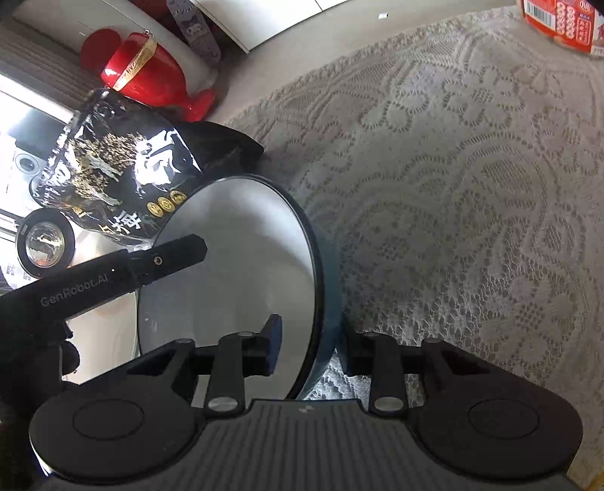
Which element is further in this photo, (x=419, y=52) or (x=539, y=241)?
(x=419, y=52)

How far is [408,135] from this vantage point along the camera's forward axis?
0.584 ft

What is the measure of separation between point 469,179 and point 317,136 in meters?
0.126

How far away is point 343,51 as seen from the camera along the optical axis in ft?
2.735

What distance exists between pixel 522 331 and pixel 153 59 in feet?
4.142

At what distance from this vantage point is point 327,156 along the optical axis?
0.208 m

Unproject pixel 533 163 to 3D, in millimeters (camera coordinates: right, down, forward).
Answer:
(144, -57, 128)

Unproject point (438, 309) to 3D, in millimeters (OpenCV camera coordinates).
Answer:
(74, 31, 143)

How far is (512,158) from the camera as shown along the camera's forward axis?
0.136 meters

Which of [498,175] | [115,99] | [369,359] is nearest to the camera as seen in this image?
[369,359]

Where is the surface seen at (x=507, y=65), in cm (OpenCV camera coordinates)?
(16.4, -15.4, 14.5)

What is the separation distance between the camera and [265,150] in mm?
245

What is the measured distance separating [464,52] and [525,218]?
0.157 meters

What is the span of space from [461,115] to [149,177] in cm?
23.2

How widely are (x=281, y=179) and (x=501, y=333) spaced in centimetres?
19.4

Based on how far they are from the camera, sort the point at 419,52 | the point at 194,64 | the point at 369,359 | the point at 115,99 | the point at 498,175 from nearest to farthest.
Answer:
the point at 369,359
the point at 115,99
the point at 498,175
the point at 419,52
the point at 194,64

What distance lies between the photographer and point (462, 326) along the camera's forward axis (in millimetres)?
134

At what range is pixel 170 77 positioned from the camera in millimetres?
907

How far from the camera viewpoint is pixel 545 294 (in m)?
0.112

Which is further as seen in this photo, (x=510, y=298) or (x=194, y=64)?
(x=194, y=64)

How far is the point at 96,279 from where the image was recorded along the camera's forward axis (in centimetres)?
9.9

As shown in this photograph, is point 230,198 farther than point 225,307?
No

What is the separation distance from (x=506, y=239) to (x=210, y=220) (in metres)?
0.172
